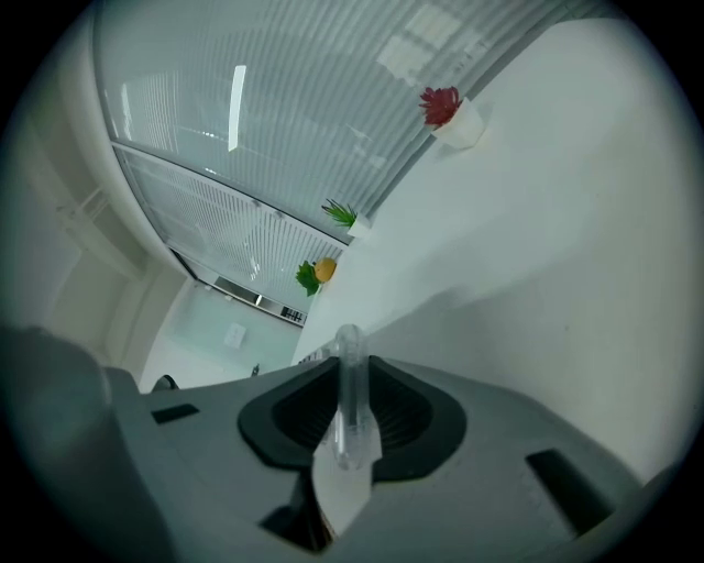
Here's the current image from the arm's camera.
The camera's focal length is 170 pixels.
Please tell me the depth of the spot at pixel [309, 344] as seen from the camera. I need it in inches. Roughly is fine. 20 in
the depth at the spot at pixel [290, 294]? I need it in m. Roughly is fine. 1.19 m
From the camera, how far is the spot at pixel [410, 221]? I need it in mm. 246 mm
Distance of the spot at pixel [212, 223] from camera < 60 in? Yes
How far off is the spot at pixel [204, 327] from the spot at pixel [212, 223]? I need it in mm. 1883 mm
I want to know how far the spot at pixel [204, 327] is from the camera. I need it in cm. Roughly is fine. 172 cm
